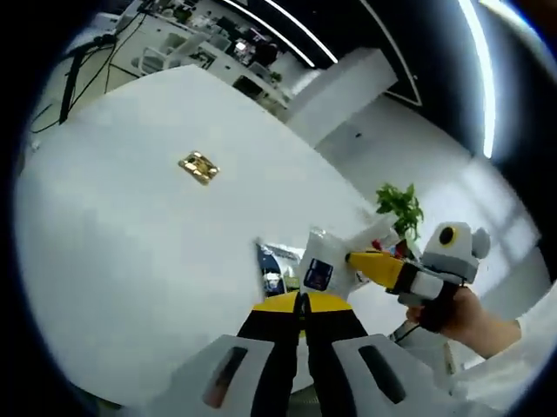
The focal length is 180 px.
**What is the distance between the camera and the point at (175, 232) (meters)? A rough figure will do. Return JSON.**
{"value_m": 0.18}

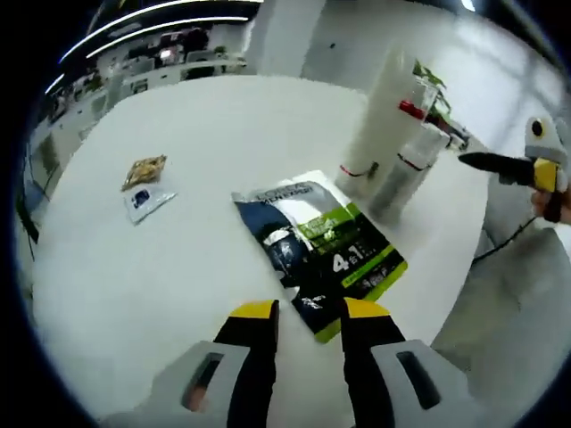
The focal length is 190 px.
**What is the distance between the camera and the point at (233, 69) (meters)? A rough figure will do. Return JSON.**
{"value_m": 2.19}

